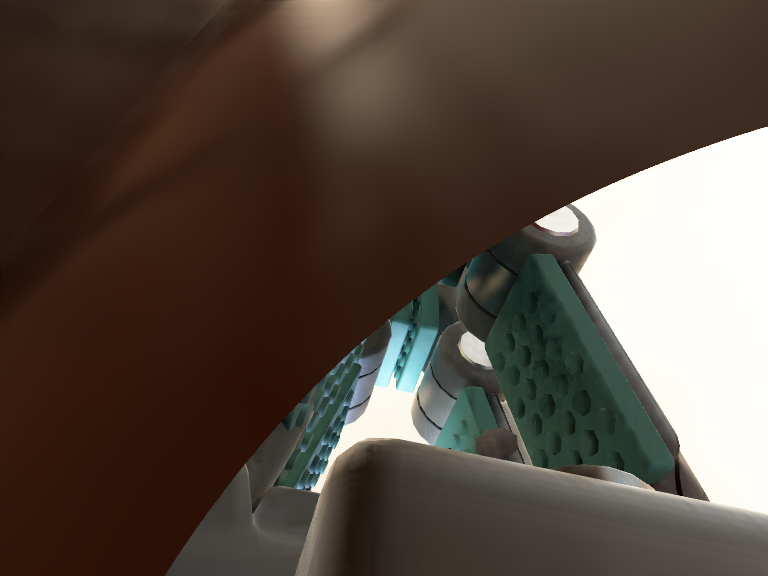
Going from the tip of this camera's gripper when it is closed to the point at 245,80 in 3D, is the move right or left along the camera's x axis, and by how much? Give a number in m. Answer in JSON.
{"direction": "left", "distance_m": 0.023}

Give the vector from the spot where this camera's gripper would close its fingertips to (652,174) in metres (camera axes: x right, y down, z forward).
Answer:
(0.090, -0.026, 0.098)

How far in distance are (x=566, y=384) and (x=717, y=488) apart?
343mm

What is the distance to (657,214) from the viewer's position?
244mm

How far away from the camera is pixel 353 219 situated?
2.6 centimetres

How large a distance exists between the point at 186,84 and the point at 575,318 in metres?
0.06

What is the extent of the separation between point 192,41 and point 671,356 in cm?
26.7

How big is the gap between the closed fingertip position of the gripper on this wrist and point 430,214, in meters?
0.11

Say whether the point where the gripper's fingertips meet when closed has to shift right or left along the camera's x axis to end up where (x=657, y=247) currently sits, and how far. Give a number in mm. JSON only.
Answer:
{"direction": "right", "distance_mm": 101}

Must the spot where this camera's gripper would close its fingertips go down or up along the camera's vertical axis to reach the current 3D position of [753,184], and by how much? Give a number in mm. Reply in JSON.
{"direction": "up", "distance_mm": 22}

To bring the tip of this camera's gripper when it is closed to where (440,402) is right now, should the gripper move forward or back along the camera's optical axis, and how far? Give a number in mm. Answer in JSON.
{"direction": "back", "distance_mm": 20}

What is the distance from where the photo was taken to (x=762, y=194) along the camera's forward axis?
235 mm

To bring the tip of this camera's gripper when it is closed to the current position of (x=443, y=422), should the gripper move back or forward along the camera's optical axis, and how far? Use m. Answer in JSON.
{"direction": "back", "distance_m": 0.019}

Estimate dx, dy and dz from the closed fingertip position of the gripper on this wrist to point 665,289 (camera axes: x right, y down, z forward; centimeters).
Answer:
(11.1, 1.7, 13.3)

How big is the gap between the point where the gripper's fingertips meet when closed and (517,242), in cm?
4.7

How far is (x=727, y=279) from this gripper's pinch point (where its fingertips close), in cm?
18.5

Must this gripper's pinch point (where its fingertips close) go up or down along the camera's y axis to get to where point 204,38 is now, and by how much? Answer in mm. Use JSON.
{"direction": "up", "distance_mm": 20}

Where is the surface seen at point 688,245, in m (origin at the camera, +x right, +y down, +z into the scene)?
(0.122, -0.017, 0.252)

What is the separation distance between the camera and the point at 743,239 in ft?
0.81

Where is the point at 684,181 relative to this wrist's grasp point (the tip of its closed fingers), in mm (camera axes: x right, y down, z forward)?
(103, -23, 99)
